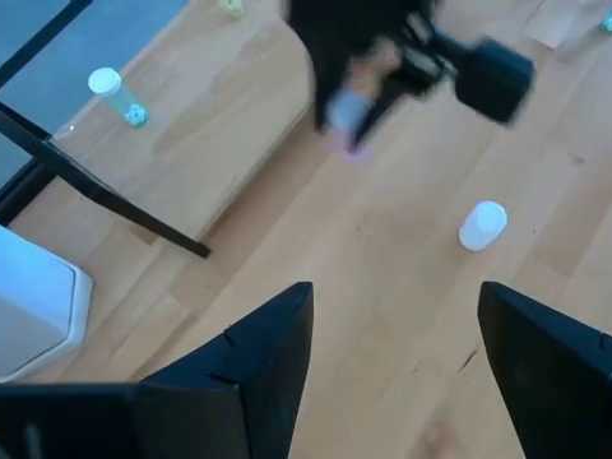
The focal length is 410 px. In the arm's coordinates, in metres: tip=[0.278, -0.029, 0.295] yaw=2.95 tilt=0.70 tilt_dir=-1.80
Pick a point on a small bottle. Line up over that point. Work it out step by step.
Small bottle: at (105, 82)
Going straight down, the gripper lands at: (358, 361)
Offset right in the image: about -0.234 m
Offset up in the image: about 0.236 m
Image right, in the arm's axes = (cos(yaw), sin(yaw)) = (cos(2.95), sin(2.95)) = (-0.982, 0.190)
Image up, in the arm's axes = (-sin(yaw), cos(yaw)) = (-0.190, -0.982)
Move = offset right * image right + offset up * image up = -0.234 * (-0.982, 0.190) + 0.236 * (-0.190, -0.982) = (0.185, -0.276) m
Target = tip + move = (0.278, -0.029) + (0.185, -0.276) = (0.463, -0.305) m
Distance to move = sqrt(0.185^2 + (-0.276)^2) = 0.332 m
Already lined up (within 0.02 m)? 0.332 >= 0.02, so no
